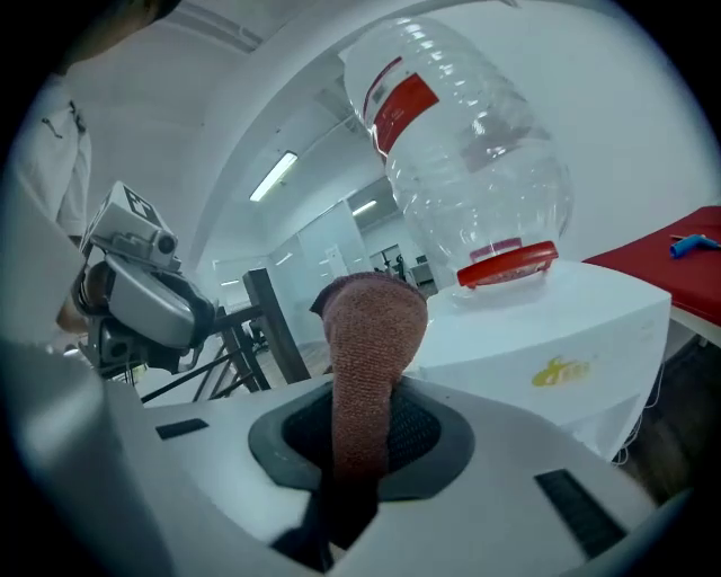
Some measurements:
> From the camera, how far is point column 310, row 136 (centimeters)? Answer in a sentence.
Seen from the camera, point column 310, row 136 lies at a depth of 200.6 centimeters.
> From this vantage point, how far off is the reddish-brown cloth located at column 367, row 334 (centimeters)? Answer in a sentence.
Along the camera's viewing axis, the reddish-brown cloth located at column 367, row 334 is 7.6 centimeters out.
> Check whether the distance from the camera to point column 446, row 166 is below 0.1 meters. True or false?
False
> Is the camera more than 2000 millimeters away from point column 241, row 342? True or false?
False
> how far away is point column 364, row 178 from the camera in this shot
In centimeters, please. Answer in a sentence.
The range from the camera to point column 364, row 178 is 249.9 centimeters.
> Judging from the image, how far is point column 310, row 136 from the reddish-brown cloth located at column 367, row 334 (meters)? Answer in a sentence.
The Euclidean distance from point column 310, row 136 to the reddish-brown cloth located at column 367, row 334 measures 3.176 meters.
